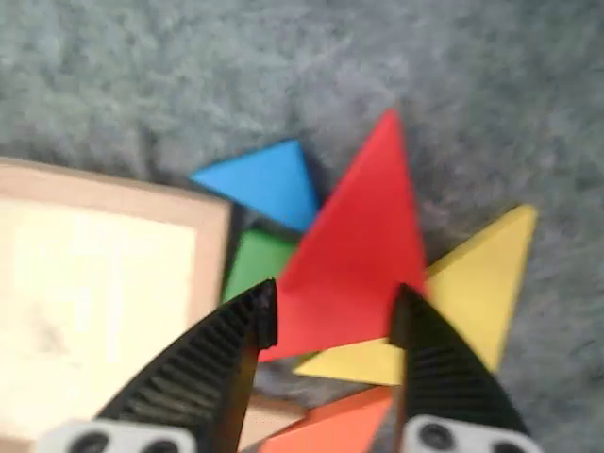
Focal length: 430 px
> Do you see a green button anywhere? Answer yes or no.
no
> Estimate the distance that separates the spot at pixel (477,208) and the spot at pixel (390,378). Answer in cm. Tell me briefly.
roughly 6.9 cm
> Estimate the extra distance from the camera to the spot at pixel (349,382) compared with the spot at pixel (433,127). Answer in cm. Tell me briefly.
Estimated 2.8 cm.
